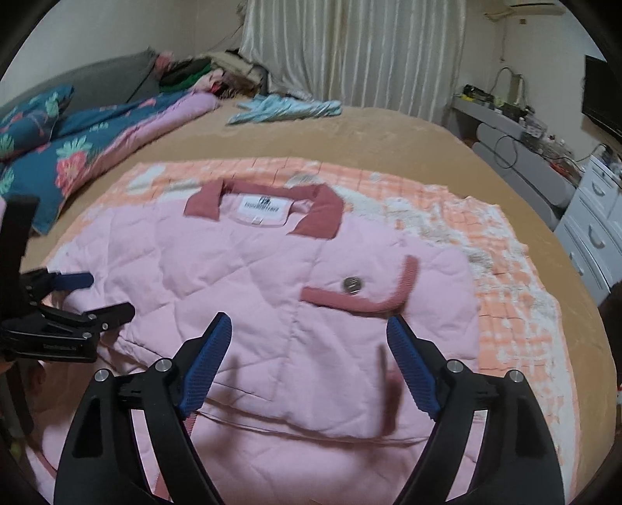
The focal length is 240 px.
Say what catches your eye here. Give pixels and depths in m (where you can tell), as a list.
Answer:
- metal snap (352,284): 0.189 m
- light blue garment (283,109): 0.834 m
- rose-trimmed cuff (363,302): 0.178 m
- floral quilt (77,155)

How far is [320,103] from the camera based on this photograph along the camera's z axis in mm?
969

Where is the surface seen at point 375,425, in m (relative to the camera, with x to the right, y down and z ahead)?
(0.044, 0.113, 0.124)

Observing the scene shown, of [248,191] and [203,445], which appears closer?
[203,445]

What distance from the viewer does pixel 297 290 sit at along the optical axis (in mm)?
184

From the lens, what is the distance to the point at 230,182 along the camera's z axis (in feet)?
1.27

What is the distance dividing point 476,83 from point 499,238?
2716 mm

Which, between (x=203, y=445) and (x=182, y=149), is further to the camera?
(x=182, y=149)

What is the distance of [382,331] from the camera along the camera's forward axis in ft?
0.57

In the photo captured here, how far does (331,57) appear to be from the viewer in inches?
70.21

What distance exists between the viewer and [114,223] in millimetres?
245

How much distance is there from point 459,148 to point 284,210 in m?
0.93

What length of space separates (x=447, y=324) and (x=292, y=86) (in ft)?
8.64

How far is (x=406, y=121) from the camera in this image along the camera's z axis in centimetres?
105.9

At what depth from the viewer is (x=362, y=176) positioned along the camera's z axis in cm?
45.1

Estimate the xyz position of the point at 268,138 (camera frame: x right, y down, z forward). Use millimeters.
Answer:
(-124, -359, 667)

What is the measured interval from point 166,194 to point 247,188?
0.19 meters

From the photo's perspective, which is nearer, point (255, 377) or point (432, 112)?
point (255, 377)
